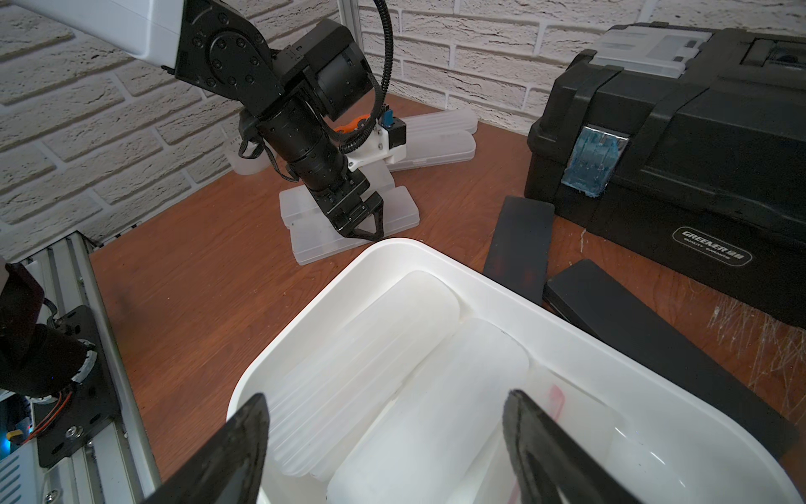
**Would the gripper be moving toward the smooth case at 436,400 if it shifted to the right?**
yes

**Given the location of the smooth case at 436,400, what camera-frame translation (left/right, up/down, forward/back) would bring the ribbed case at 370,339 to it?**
right: 6.6 cm, then down: 4.8 cm, then back: 2.6 cm

